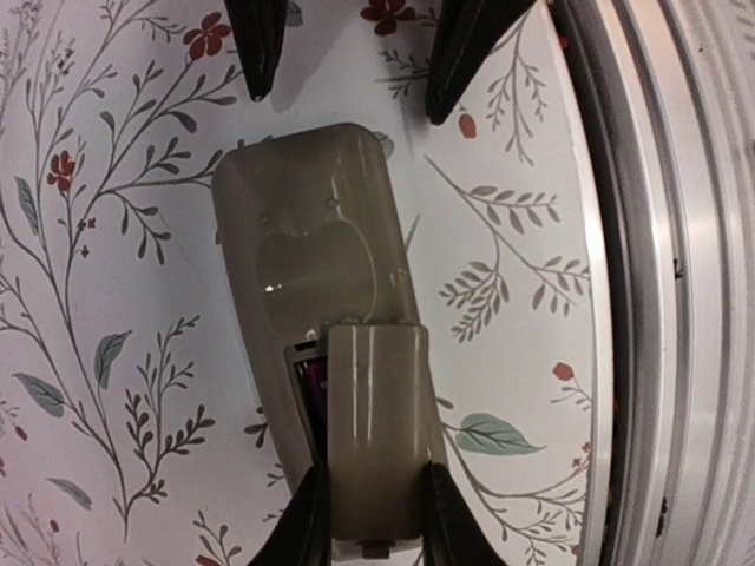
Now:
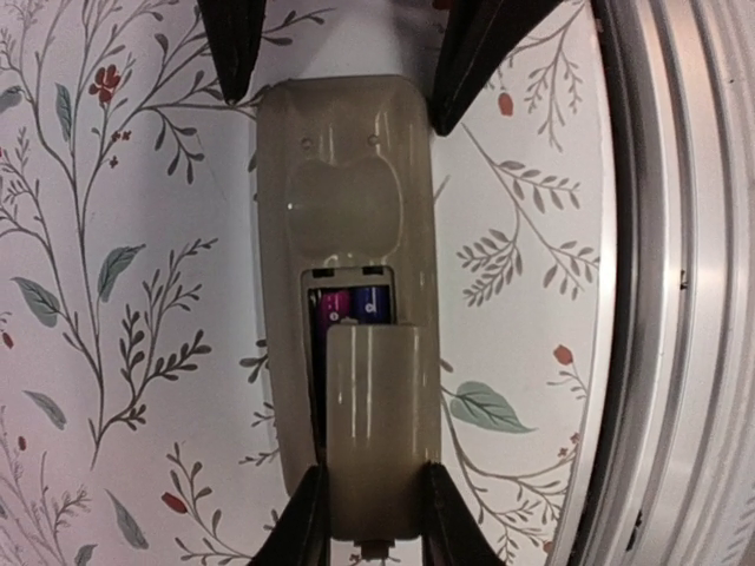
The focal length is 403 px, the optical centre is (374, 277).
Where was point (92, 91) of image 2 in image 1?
[50, 181]
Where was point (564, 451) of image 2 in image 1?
[577, 461]
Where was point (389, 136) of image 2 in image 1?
[349, 193]
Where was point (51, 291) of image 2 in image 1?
[52, 384]
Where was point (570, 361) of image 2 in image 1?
[571, 376]
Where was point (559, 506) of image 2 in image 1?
[581, 511]
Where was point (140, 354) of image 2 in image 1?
[149, 434]
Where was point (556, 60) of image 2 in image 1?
[514, 67]
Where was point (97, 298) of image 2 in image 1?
[97, 386]
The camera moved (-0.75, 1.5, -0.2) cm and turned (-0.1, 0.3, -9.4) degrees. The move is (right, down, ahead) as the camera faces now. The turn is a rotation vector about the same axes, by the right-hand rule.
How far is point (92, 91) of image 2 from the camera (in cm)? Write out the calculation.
Match in image 1: (50, 181)
Lens distortion: too large to triangulate
Depth ~ 11.7 cm
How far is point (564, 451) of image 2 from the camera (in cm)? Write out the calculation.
Match in image 1: (577, 461)
Lens distortion: too large to triangulate
Depth ~ 12.9 cm
